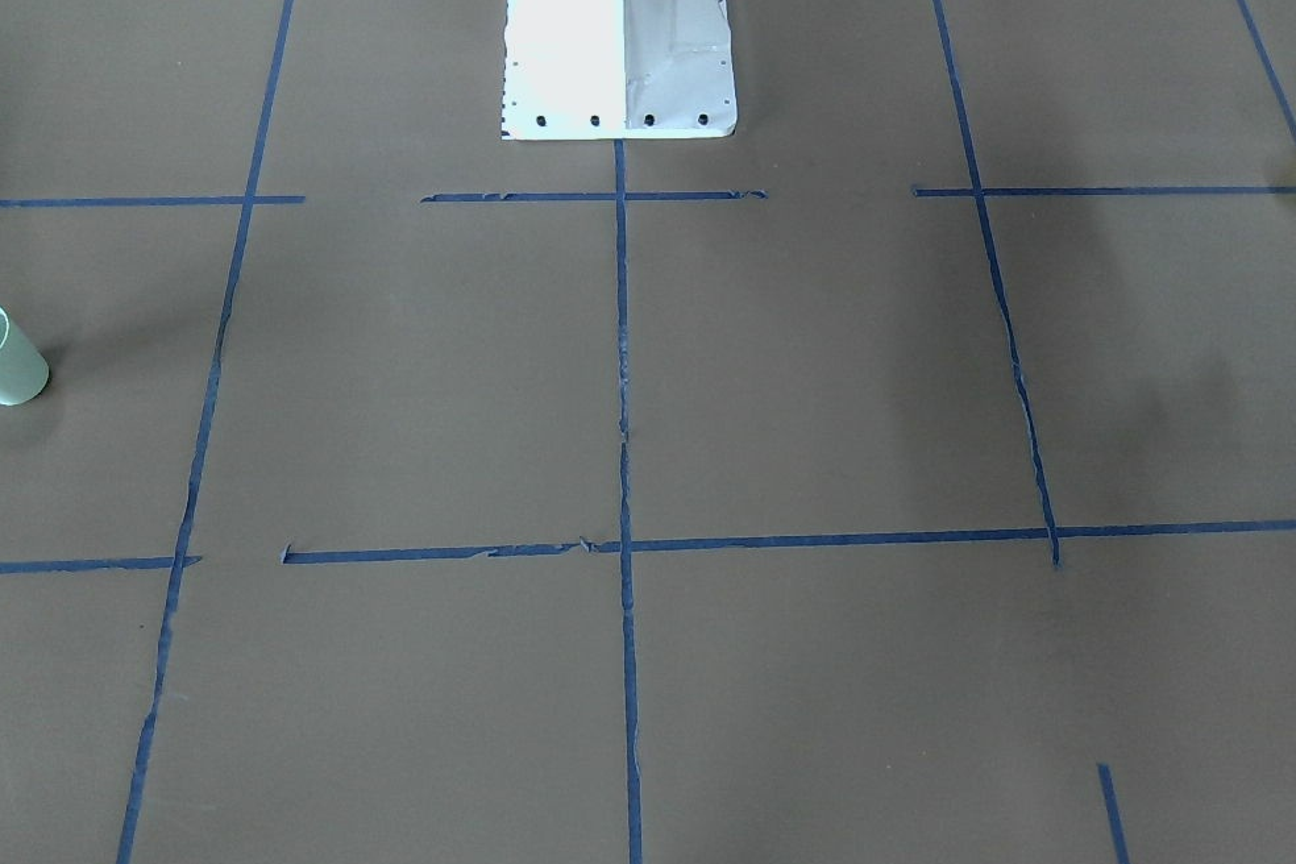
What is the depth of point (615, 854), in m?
0.73
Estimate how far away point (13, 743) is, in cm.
74.7
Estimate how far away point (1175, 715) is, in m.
0.79
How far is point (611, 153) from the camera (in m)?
1.02
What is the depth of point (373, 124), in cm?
101.9
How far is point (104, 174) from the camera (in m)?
0.98
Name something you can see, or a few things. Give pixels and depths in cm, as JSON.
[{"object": "white mounting column", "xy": [597, 48], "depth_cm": 100.4}]
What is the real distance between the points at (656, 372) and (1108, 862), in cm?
58.1
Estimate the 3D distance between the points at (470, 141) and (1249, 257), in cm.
87.3
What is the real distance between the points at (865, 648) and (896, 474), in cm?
17.3
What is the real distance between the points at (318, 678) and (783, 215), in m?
0.66
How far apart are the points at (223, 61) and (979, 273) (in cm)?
89.2
